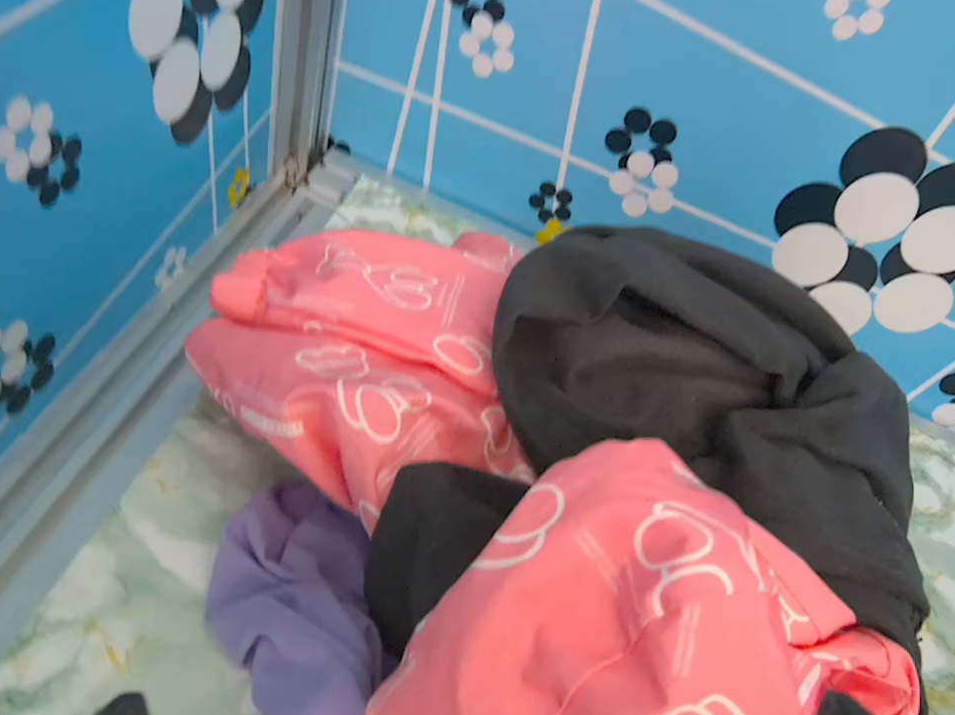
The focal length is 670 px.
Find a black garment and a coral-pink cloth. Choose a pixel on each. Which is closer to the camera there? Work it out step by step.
Black garment: pixel (446, 508), depth ≈ 26.8 cm
Coral-pink cloth: pixel (339, 355), depth ≈ 31.7 cm
Comparison: 26.8 < 31.7
Closer: black garment
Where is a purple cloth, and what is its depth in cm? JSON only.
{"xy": [286, 612], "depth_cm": 27.9}
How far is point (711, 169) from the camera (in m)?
0.527
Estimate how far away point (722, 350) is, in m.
0.334
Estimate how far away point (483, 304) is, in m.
0.359
